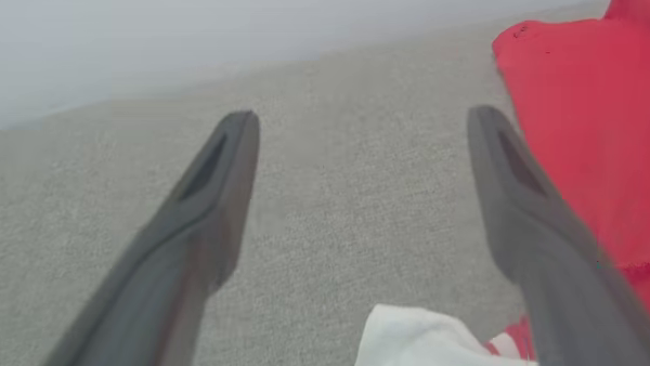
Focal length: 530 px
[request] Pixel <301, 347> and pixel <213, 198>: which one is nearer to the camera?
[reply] Pixel <213, 198>
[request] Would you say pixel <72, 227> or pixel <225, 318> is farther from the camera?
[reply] Pixel <72, 227>
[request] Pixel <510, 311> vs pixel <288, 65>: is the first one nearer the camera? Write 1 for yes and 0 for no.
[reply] 1
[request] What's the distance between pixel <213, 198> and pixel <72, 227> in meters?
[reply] 0.278 metres
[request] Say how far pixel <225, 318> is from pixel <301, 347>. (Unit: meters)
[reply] 0.040 metres
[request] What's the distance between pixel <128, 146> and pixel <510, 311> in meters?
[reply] 0.277 metres
